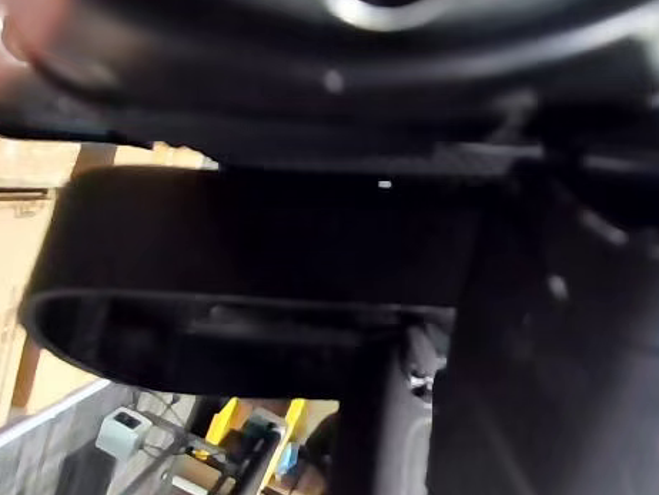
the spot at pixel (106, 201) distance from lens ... 4 in
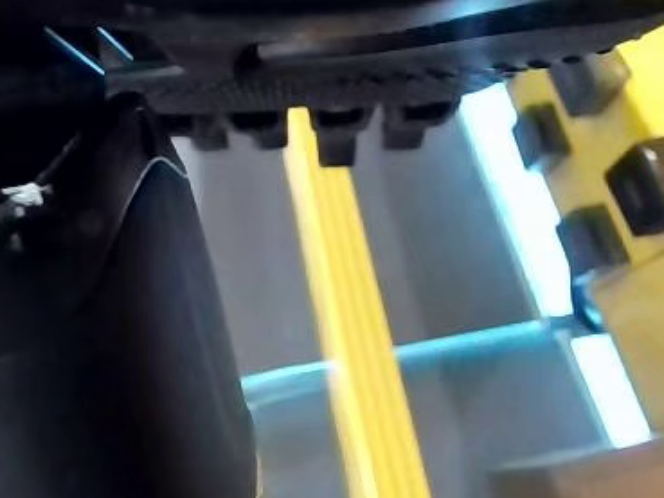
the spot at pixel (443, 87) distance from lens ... 3 in
